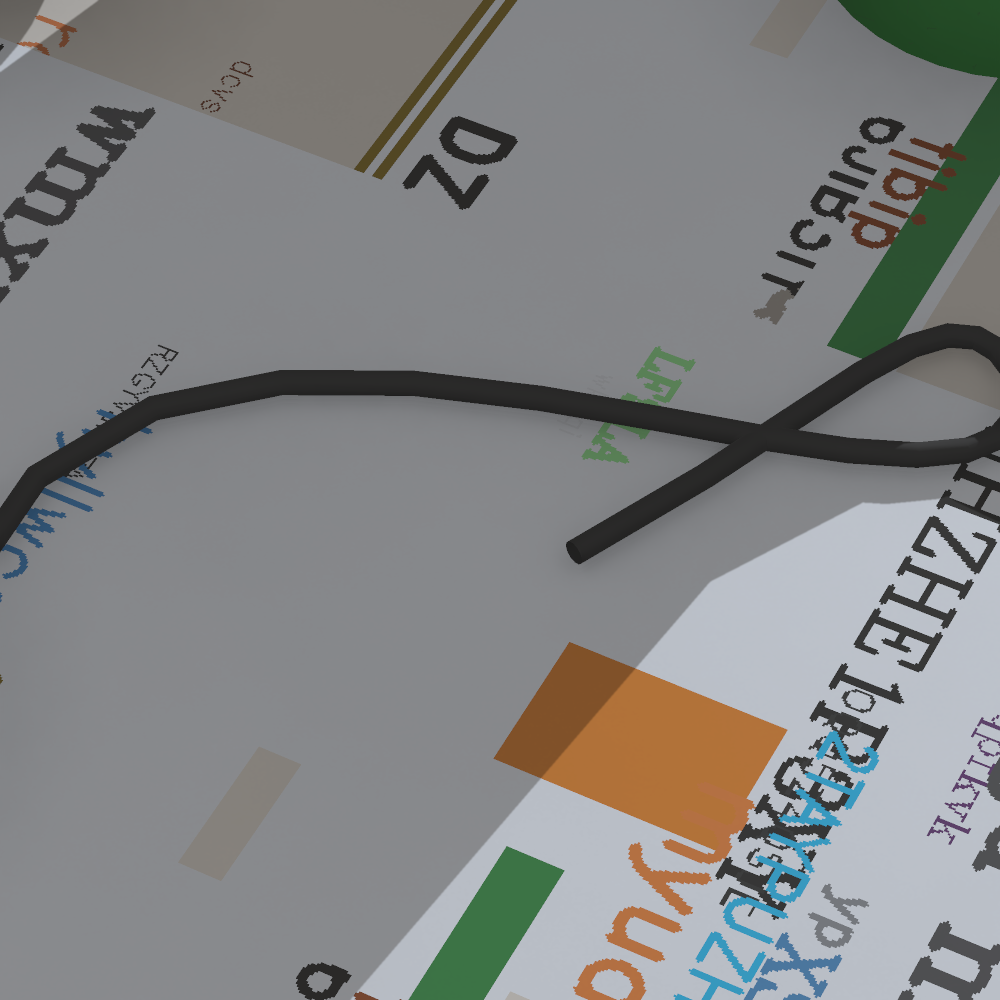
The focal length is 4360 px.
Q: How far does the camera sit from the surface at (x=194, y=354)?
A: About 34 in.
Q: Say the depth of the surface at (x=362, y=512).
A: About 33 in.
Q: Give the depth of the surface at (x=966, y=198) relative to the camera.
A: About 35 in.
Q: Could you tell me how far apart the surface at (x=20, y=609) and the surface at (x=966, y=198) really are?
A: About 8 in.
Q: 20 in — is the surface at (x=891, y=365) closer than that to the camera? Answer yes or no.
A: No.
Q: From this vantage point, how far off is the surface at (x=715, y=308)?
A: About 34 in.
